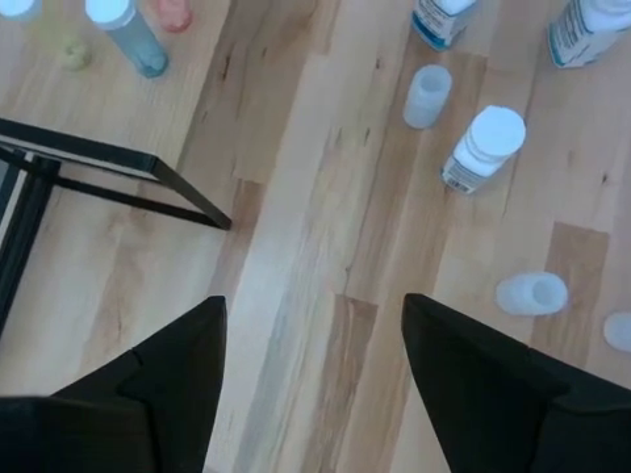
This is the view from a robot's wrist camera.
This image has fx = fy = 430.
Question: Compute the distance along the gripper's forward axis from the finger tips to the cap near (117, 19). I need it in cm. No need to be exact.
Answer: 17 cm

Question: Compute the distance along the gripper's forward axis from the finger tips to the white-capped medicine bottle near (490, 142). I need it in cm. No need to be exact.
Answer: 23 cm

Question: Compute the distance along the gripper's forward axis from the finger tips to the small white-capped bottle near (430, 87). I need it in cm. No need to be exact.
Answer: 28 cm

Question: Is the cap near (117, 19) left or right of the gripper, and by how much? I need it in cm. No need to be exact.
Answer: 10 cm left

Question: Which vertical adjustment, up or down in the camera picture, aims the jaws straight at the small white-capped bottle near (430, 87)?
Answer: up

